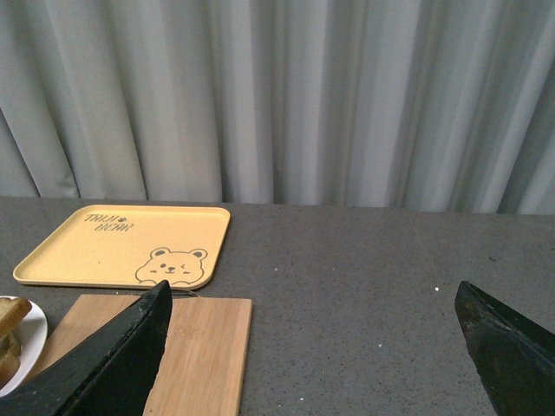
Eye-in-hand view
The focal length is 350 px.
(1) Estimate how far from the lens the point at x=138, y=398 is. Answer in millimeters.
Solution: 82 mm
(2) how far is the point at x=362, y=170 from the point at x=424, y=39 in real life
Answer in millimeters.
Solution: 254 mm
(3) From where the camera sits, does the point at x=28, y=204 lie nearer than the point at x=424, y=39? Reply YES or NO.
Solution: NO
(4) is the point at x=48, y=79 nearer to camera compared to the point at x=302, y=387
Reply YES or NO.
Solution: NO
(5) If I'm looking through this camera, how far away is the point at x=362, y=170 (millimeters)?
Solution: 705 mm
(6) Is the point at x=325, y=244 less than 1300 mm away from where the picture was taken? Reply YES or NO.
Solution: YES
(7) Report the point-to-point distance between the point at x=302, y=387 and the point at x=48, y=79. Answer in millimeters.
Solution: 685 mm
